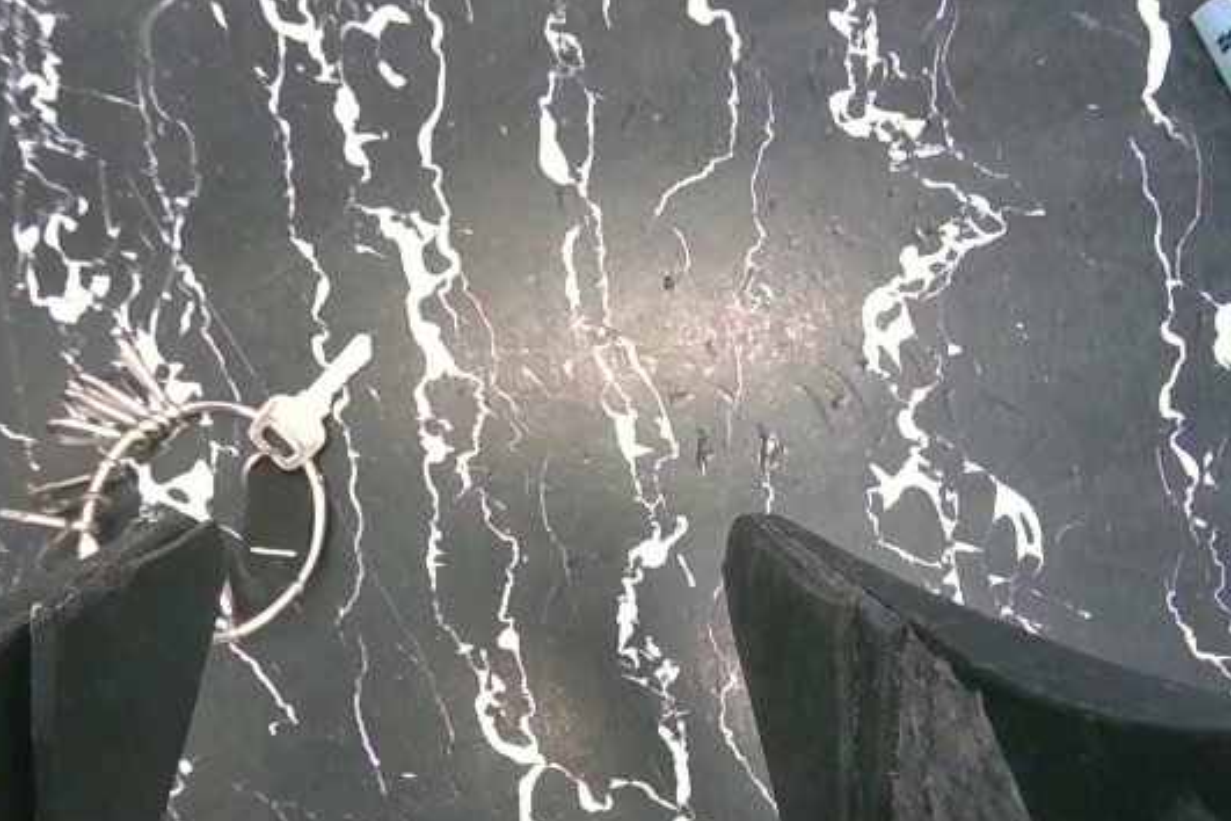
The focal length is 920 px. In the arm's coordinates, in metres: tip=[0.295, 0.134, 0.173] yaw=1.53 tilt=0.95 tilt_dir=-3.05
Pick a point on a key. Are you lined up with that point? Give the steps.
Key: at (288, 430)
Where the gripper would land, going straight down: (539, 485)
Gap right in the image ~ -0.086 m
Gap up in the image ~ 0.019 m
Image right, in the arm's axes = (cos(yaw), sin(yaw)) = (cos(1.53), sin(1.53)) = (0.041, 0.999)
Image up, in the arm's axes = (-sin(yaw), cos(yaw)) = (-0.999, 0.041)
Move = gap right * image right + gap up * image up = -0.086 * (0.041, 0.999) + 0.019 * (-0.999, 0.041) = (-0.023, -0.085) m
Target = tip + move = (0.295, 0.134) + (-0.023, -0.085) = (0.272, 0.049) m
Distance to move = sqrt((-0.023)**2 + (-0.085)**2) = 0.088 m
Lined up (within 0.02 m)? 0.088 >= 0.02, so no
